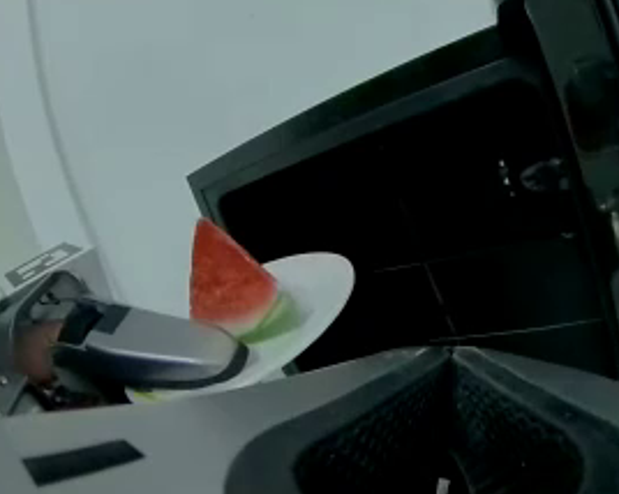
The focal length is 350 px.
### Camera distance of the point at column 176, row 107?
71.4 centimeters

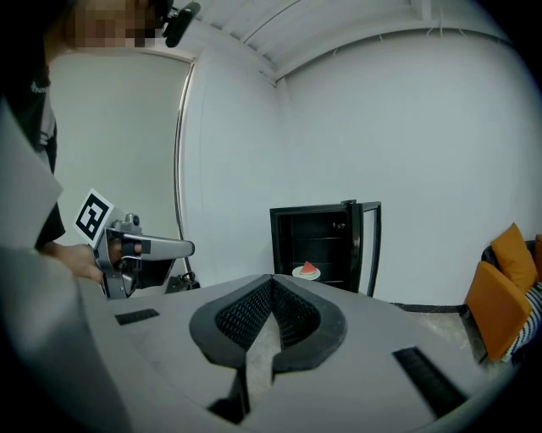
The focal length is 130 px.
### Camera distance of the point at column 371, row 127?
77.2 centimeters

